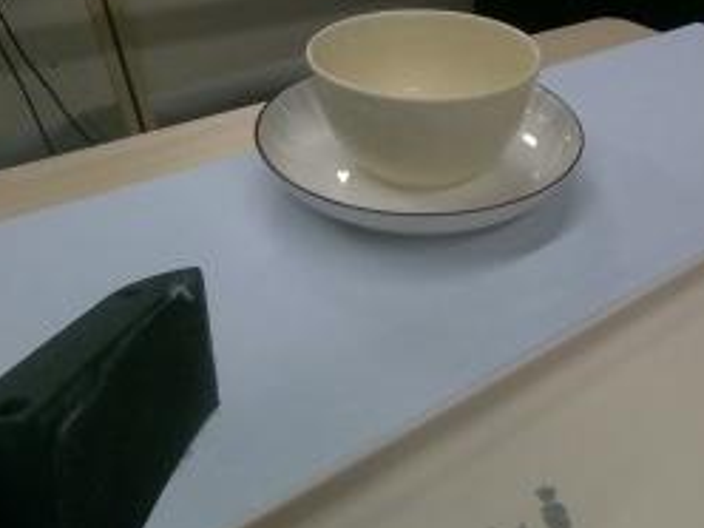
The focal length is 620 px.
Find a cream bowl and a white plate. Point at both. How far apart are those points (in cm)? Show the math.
Cream bowl: pixel (421, 72), depth ≈ 37.3 cm
White plate: pixel (302, 151), depth ≈ 35.5 cm
Difference in the image plane ≈ 8.5 cm
Depth difference = 37.3 − 35.5 = 1.8 cm
Straight-line distance = √(difference in the image plane² + depth difference²) = √(8.5² + 1.8²) = 8.7 cm
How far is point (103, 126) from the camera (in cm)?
138.4
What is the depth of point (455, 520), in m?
0.195
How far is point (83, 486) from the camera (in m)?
0.061
